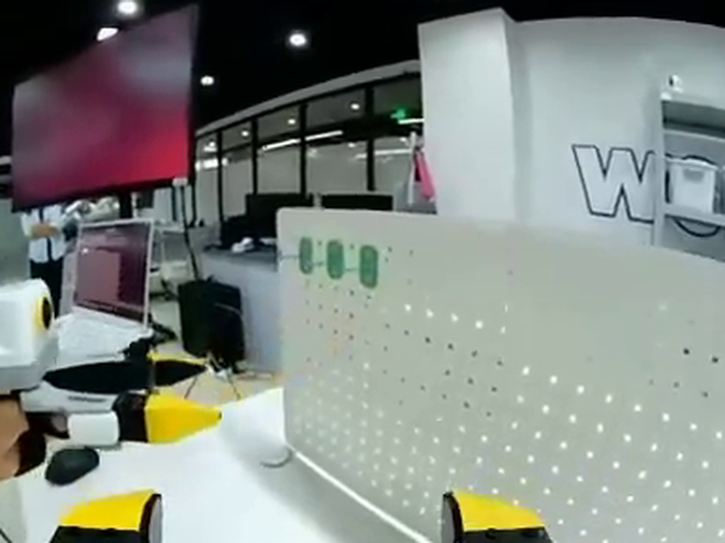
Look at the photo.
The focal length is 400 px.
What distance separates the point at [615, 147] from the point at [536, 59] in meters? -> 0.82 metres
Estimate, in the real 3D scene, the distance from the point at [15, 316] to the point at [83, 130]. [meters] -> 0.67 metres
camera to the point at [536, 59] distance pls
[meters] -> 2.35 metres
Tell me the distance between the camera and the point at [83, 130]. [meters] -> 0.63 metres
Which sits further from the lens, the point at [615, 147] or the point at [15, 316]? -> the point at [615, 147]
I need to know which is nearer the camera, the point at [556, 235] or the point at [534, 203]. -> the point at [556, 235]
